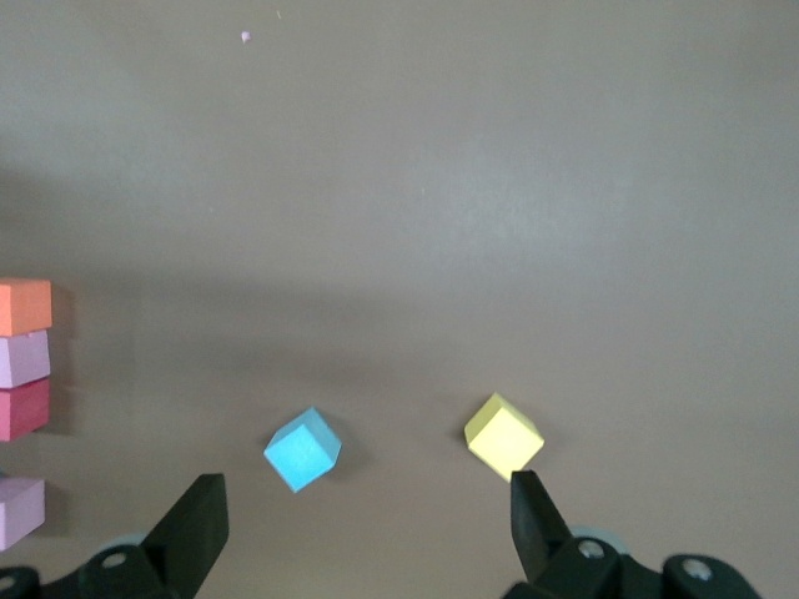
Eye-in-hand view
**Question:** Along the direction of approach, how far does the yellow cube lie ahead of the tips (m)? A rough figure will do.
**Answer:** about 0.36 metres

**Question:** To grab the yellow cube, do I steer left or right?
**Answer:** right

